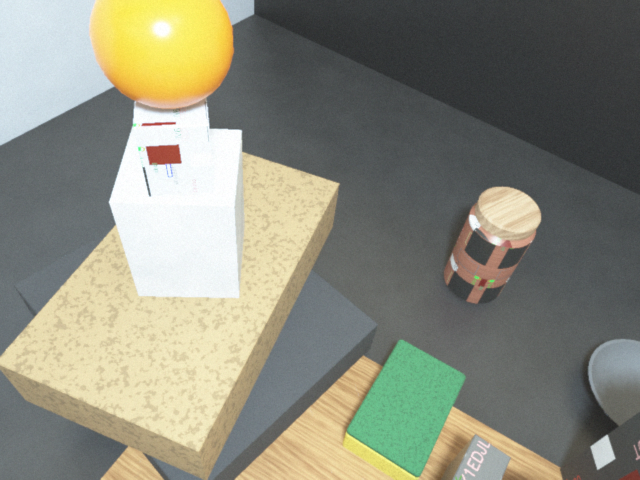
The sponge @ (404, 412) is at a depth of 0.421 metres.
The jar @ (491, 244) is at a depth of 0.469 metres.
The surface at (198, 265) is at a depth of 0.359 metres.
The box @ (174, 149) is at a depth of 0.289 metres.
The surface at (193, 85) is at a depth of 0.258 metres.
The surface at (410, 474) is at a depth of 0.397 metres.
